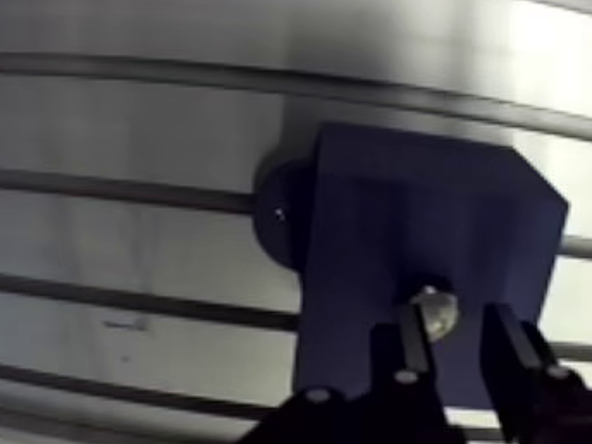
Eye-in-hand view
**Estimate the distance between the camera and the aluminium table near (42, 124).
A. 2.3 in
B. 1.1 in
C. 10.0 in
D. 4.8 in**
C. 10.0 in

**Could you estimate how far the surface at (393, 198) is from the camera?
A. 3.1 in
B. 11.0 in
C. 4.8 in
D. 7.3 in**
D. 7.3 in

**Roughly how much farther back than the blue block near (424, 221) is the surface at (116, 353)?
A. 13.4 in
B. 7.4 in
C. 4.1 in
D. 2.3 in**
C. 4.1 in

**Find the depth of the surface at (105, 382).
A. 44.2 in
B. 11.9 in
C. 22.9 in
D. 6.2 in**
B. 11.9 in

